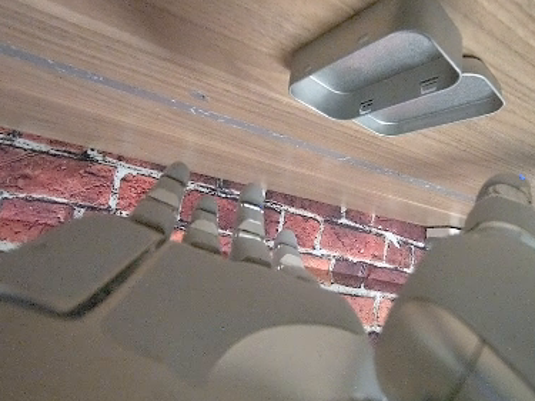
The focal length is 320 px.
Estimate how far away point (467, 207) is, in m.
0.58
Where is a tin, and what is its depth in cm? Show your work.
Location: (398, 66)
Edge pixels: (301, 99), (452, 24)
Size in pixels = √((452 − 301)² + (99 − 24)²) = 169 px
Actual size ≈ 9.8 cm
Depth = focal length × actual size / size in pixels = 320 × 9.8 / 169 = 18.6 cm
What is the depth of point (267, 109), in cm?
28.2
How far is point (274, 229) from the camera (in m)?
0.62
